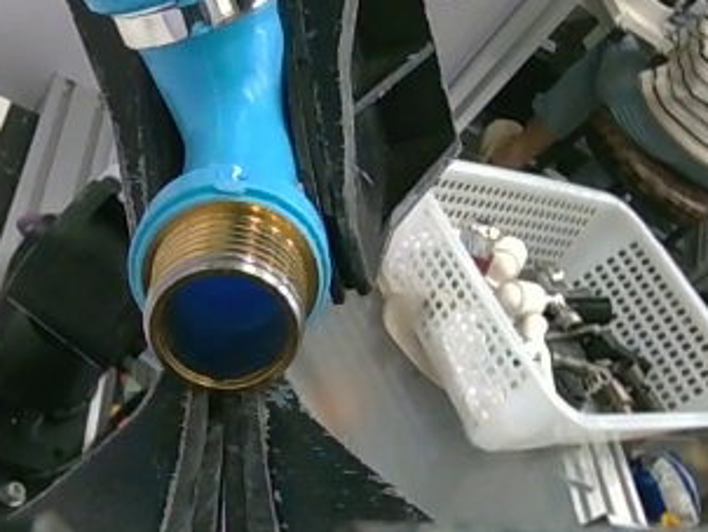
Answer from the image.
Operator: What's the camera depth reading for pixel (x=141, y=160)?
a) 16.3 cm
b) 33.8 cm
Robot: a
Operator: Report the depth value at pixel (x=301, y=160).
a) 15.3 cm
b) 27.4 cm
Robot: a
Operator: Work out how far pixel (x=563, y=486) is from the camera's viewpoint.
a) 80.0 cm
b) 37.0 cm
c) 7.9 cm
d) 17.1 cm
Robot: a
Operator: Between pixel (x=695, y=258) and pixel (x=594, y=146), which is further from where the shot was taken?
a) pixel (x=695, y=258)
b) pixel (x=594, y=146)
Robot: a
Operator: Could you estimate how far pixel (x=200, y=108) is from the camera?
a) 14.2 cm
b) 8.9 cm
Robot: a
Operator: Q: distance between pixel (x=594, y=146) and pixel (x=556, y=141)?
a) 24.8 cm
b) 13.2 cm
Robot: b
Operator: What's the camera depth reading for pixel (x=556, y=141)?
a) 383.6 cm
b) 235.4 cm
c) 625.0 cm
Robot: b
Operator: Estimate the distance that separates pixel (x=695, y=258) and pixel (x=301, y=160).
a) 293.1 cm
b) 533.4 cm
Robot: a
